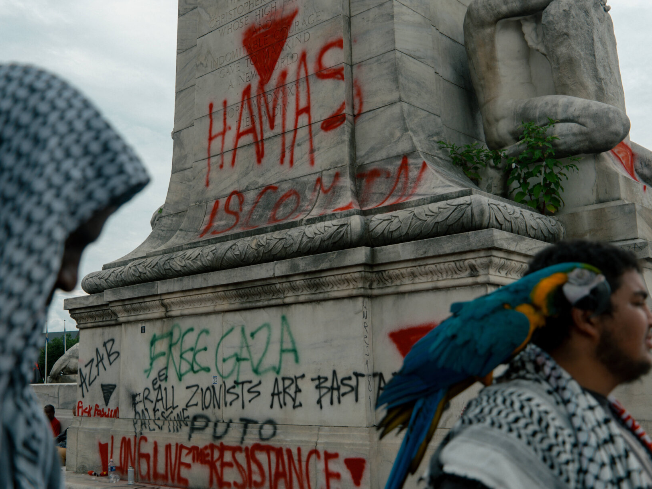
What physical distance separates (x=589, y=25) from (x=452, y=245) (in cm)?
300

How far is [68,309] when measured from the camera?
8916 millimetres

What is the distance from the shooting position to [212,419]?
676 cm

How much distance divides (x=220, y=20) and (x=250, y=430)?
4.99 metres

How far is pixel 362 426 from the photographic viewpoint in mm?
5652

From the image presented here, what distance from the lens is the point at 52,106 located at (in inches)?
48.5

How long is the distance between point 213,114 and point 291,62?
1313 mm

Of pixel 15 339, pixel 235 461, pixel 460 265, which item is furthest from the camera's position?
pixel 235 461

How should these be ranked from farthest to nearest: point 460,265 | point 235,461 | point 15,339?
point 235,461, point 460,265, point 15,339

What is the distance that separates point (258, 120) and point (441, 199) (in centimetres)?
279

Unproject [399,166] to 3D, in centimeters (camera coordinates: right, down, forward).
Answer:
(69, -73, 661)

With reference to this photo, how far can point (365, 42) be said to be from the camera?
7126 millimetres

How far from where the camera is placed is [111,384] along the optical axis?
26.7 feet

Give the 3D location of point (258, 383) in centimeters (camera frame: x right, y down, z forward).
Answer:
(-63, 130, 648)

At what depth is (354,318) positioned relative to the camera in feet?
19.6

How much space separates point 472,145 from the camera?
22.9ft

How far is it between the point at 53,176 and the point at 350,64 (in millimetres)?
6322

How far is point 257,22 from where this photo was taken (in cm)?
806

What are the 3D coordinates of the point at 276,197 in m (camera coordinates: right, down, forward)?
(-0.53, -0.50, 7.39)

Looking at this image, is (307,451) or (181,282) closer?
(307,451)

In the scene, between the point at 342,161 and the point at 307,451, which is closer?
the point at 307,451

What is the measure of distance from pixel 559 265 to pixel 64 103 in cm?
146

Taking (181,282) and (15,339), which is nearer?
(15,339)
